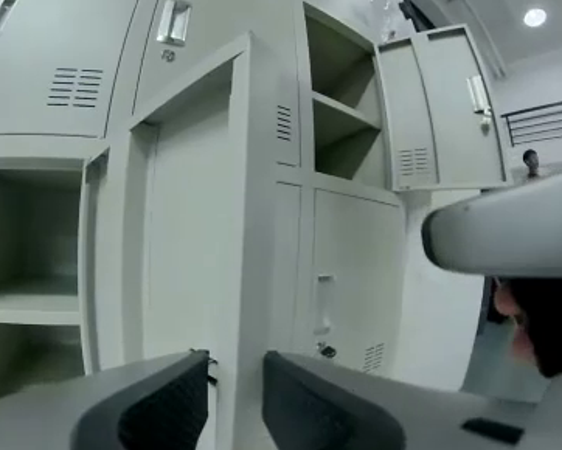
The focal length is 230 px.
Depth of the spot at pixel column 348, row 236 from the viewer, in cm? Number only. 44
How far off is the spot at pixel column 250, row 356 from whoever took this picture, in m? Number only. 0.09
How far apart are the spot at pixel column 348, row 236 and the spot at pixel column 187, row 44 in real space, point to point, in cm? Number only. 43
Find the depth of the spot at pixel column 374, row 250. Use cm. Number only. 49
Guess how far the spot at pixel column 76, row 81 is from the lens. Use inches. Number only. 8
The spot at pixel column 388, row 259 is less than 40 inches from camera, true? Yes.
